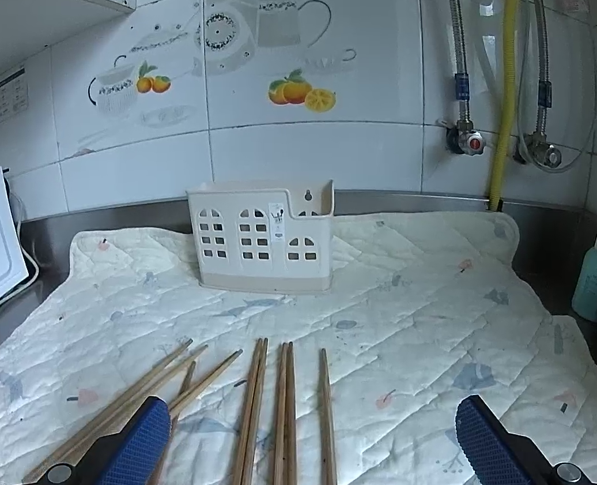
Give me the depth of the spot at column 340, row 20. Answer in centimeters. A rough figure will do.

46 cm.

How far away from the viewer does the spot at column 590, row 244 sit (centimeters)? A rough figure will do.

45 cm.

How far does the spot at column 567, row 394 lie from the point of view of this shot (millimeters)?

245 mm.

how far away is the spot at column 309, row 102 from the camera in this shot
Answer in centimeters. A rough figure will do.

51 cm.

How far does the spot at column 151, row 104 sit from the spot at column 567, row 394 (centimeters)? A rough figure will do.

69 cm.

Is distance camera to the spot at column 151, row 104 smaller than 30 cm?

No.

